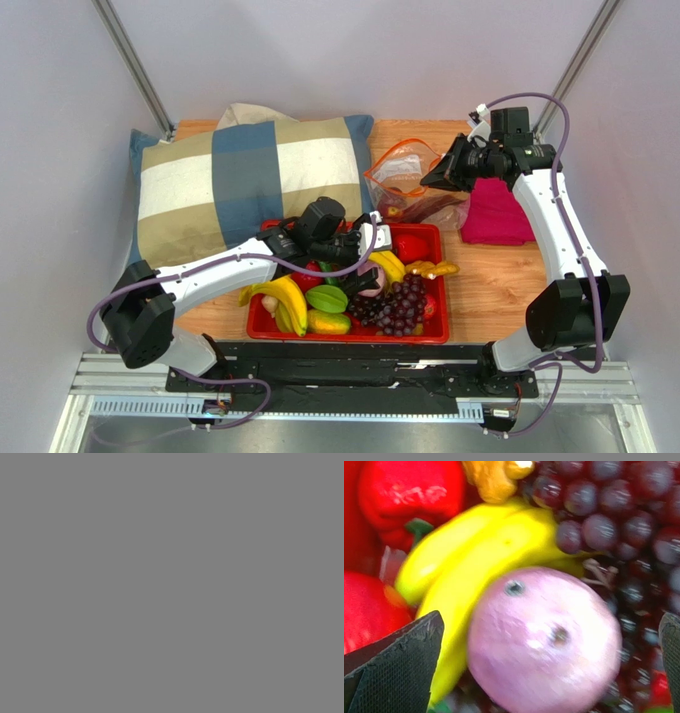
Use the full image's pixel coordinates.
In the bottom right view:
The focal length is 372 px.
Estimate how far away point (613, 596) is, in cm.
22.5
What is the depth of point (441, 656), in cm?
18.4
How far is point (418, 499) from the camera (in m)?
0.246
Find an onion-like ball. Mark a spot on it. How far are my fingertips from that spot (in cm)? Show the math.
Where the fingertips would meet: pixel (550, 625), depth: about 14.9 cm
Onion-like ball: pixel (543, 643), depth: about 17.3 cm
Forward = object depth - fingertip depth = 17.3 - 14.9 = 2.4 cm
Right of the fingertips: about -0.4 cm
Down from the fingertips: about 1.2 cm
Straight-line distance = sqrt(forward^2 + right^2 + down^2) = sqrt(2.4^2 + (-0.4)^2 + 1.2^2) = 2.7 cm
